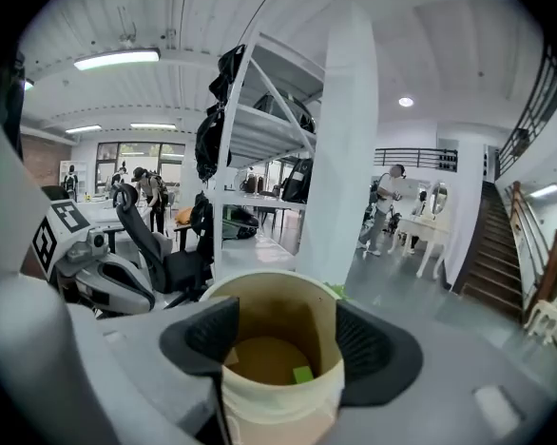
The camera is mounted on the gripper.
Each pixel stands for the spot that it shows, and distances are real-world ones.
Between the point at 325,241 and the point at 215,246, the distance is 504 millimeters.
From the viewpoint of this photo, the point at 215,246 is 603 millimeters away.
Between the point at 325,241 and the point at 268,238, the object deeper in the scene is the point at 268,238.
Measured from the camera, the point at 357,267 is 1852 millimeters away.
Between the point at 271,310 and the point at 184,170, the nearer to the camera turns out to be the point at 271,310.
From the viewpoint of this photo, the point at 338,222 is 603 millimeters away.
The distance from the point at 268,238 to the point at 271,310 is 1198 millimeters.
